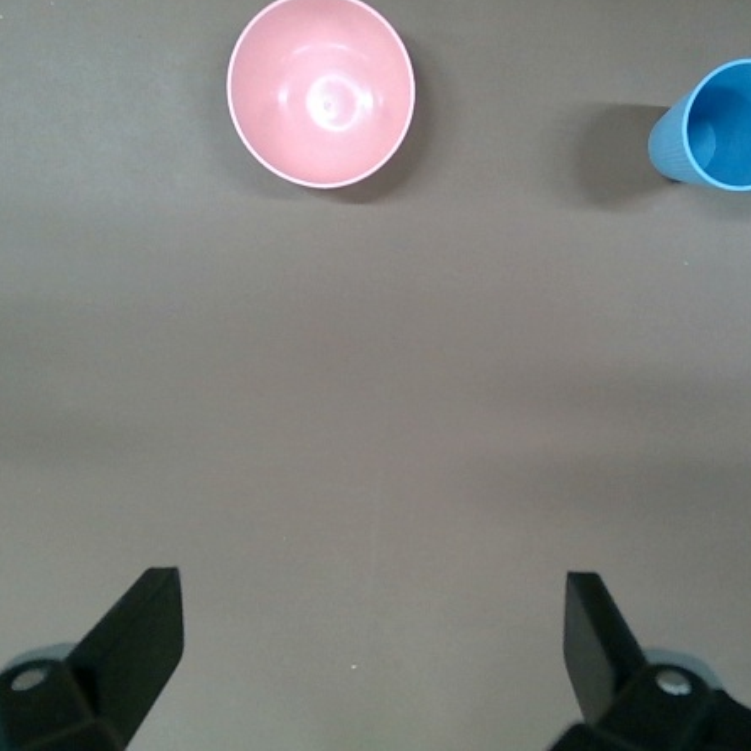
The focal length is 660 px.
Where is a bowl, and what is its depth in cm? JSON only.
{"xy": [319, 71], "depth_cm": 50.2}
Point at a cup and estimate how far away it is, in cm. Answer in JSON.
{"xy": [734, 134], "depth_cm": 49.7}
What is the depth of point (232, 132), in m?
0.53
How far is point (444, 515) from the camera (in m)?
0.59
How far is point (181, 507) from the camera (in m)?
0.59
